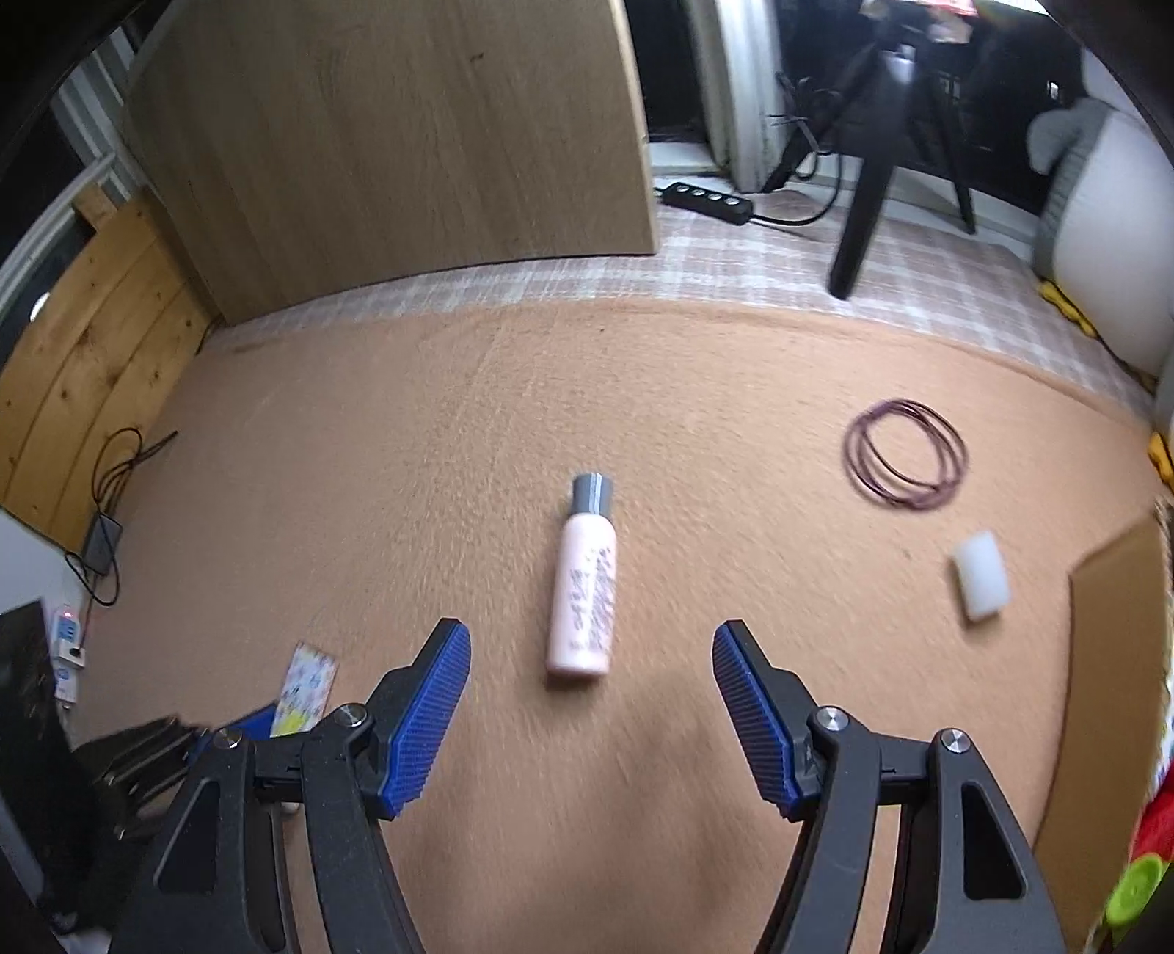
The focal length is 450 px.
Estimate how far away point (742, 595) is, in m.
0.149
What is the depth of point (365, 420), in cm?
23.9
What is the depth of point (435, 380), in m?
0.237
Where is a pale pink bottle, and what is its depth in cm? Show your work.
Pixel: (585, 579)
Endpoints: (554, 572), (616, 579)
Size in pixels = sqrt((616 - 554)^2 + (579 - 572)^2) = 62 px
True size ≈ 2.1 cm
Depth = focal length * true size / size in pixels = 450 * 2.1 / 62 = 15.2 cm
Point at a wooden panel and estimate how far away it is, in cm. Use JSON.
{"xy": [403, 147], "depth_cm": 21.2}
